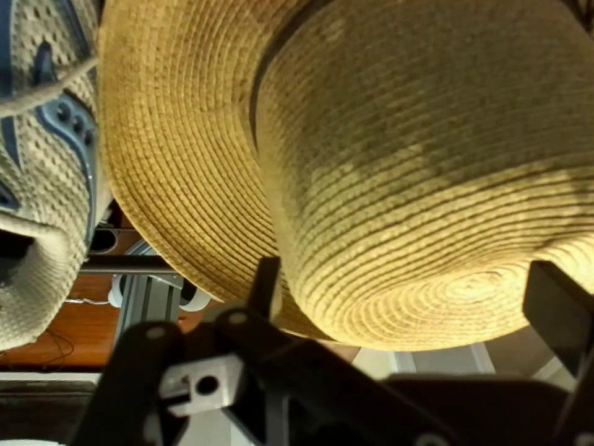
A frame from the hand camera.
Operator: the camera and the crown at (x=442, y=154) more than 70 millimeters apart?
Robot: Yes.
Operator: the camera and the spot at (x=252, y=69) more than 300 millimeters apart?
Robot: No.
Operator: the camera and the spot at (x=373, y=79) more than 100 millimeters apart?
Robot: Yes.
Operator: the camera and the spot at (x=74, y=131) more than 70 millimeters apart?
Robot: Yes.
